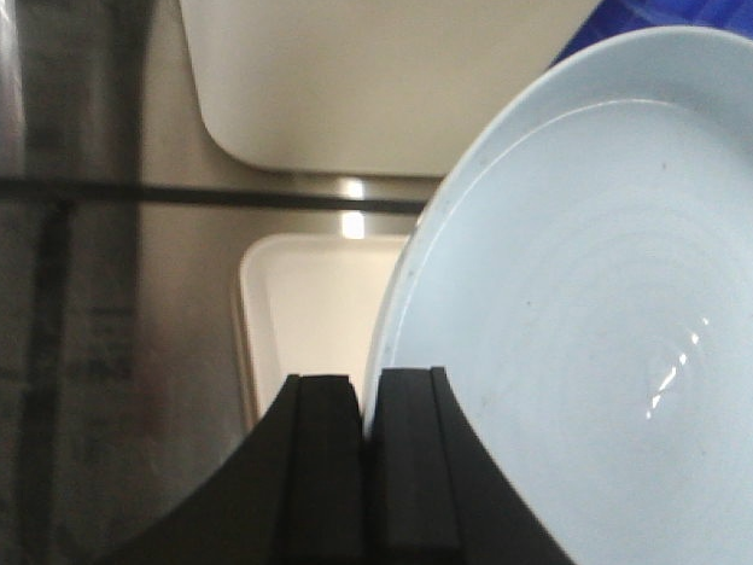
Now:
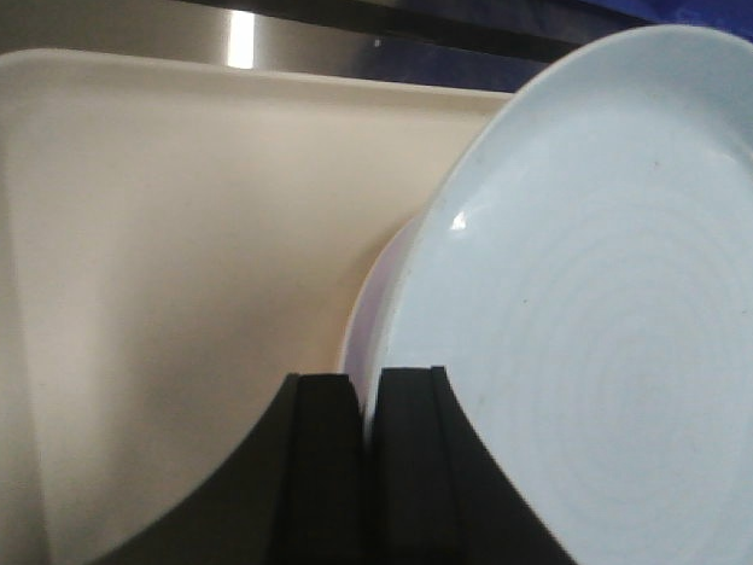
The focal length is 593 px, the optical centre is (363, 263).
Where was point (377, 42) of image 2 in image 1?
hidden
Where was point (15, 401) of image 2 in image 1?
[278, 382]
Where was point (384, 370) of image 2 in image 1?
on the gripper
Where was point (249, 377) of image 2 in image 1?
hidden
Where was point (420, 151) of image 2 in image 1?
hidden
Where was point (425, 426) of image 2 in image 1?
on the gripper
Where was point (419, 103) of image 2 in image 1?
hidden
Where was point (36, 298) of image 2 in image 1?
[286, 339]
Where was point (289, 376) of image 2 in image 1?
on the gripper
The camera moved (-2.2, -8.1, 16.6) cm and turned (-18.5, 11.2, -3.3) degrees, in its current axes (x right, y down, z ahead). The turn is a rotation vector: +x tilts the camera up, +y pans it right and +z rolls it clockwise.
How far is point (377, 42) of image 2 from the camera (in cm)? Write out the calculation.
Same point in image 1: hidden, so can't triangulate
Estimated depth ≈ 26.5 cm
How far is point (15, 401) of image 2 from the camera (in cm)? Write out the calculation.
Same point in image 1: (278, 382)
Lens distortion: small
With the camera's turn undone = (278, 382) rotated by (18.5, -11.2, 3.3) degrees = (154, 180)
Shift in y = 180 - 401 = -221 px
Pixels from centre = 180 - 263 = -83 px
Depth = (focal length · move down - pixels from centre · move ahead) / shift = (593 · (-8.1) - (-83) · 16.6) / (-221) = (-4803.3 - (-1377.8)) / (-221) = -3425.5 / (-221) = 15.5 cm
